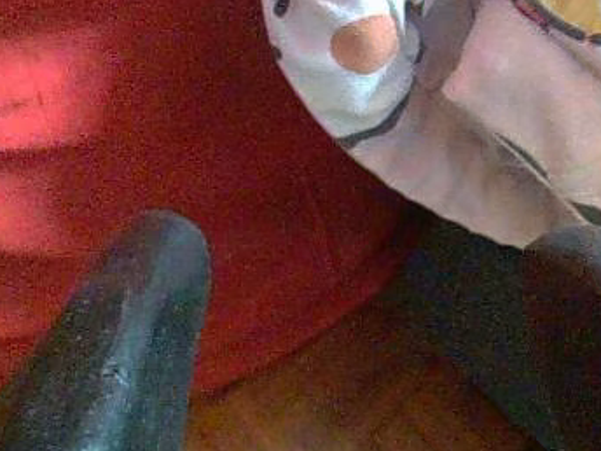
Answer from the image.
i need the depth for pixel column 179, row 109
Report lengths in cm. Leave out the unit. 33
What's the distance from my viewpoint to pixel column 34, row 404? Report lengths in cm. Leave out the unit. 6
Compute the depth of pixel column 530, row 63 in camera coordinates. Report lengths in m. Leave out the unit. 0.27
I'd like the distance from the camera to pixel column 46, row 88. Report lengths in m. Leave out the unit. 0.26
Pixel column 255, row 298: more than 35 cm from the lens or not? yes
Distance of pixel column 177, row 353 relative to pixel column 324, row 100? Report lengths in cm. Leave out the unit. 22
